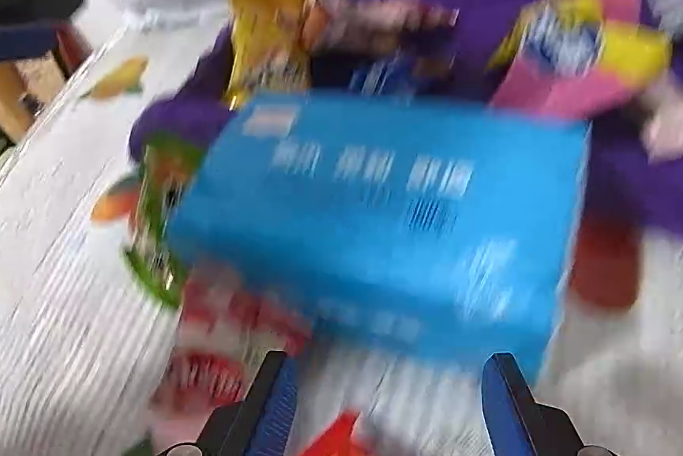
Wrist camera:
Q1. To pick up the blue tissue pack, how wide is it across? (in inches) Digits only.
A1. 3.9

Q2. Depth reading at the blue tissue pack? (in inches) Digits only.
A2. 6.1

